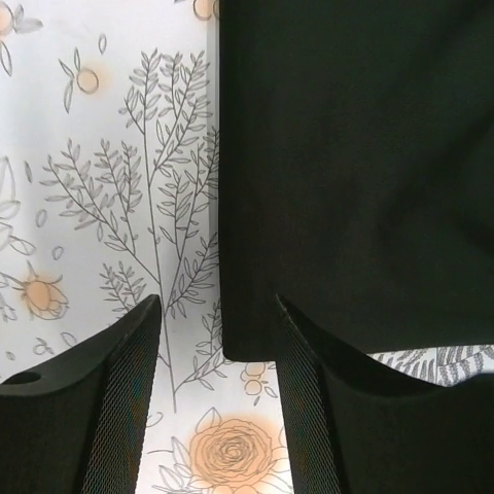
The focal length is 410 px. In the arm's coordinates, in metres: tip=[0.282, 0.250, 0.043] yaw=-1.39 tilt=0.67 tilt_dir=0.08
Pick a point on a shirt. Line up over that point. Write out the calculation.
Shirt: at (383, 154)
Where the gripper would land: (210, 282)
Error right in the picture ≈ 0.069 m
Error up in the picture ≈ 0.054 m
Picture right, in the arm's axes = (cos(yaw), sin(yaw)) = (cos(-1.39), sin(-1.39)) = (0.180, -0.984)
Picture up, in the arm's axes = (-sin(yaw), cos(yaw)) = (0.984, 0.180)
Move = error right · picture right + error up · picture up = 0.069 · (0.180, -0.984) + 0.054 · (0.984, 0.180) = (0.066, -0.058) m
Target = tip + move = (0.282, 0.250) + (0.066, -0.058) = (0.348, 0.192) m
Length of the move = √(0.066² + (-0.058)²) = 0.088 m
Lined up before the move (within 0.02 m)? 0.088 ≥ 0.02, so no
